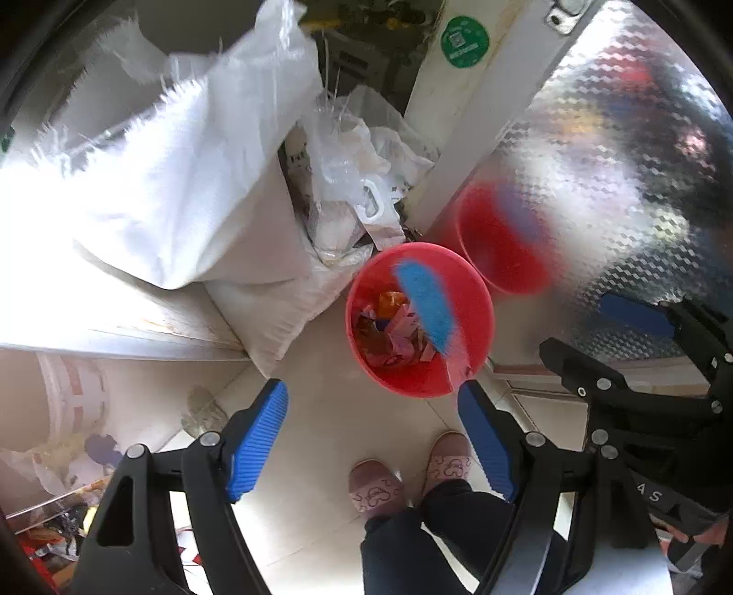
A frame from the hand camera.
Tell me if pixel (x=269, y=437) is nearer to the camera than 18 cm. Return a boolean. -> True
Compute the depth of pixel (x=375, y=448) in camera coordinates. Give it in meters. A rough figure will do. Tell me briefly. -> The camera sees pixel (x=375, y=448) at a depth of 0.55 m.
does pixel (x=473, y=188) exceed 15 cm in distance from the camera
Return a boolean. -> True
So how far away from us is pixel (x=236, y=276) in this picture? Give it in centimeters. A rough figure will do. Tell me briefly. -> Pixel (x=236, y=276) has a depth from the camera of 30 cm.
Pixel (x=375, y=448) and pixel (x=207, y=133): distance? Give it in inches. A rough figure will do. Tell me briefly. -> Pixel (x=375, y=448) and pixel (x=207, y=133) sit about 24 in from each other.
